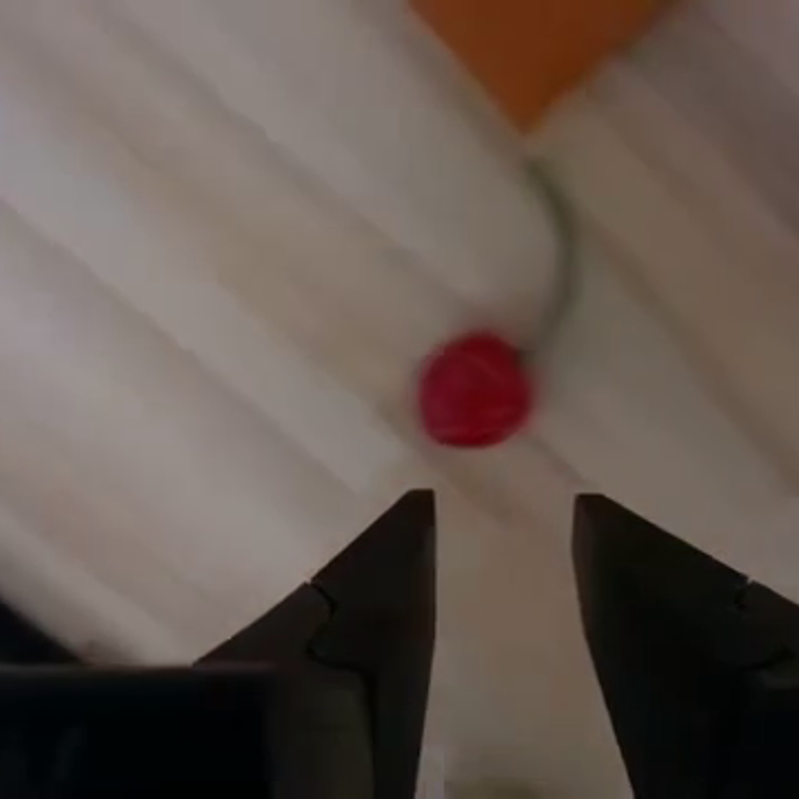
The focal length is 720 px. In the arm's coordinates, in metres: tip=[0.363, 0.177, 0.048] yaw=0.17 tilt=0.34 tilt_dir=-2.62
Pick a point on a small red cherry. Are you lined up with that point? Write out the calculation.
Small red cherry: pixel (476, 385)
Going straight down, the gripper lands at: (578, 380)
Gap right in the image ≈ -0.018 m
Gap up in the image ≈ 0.004 m
Image right, in the arm's axes = (cos(yaw), sin(yaw)) = (cos(0.17), sin(0.17)) = (0.986, 0.169)
Image up, in the arm's axes = (-sin(yaw), cos(yaw)) = (-0.169, 0.986)
Move = gap right · image right + gap up · image up = -0.018 · (0.986, 0.169) + 0.004 · (-0.169, 0.986) = (-0.018, 0.001) m
Goal = tip + move = (0.363, 0.177) + (-0.018, 0.001) = (0.345, 0.178) m
Length of the move = √((-0.018)² + 0.001²) = 0.018 m
Lined up (within 0.02 m)? 0.018 < 0.02, so yes
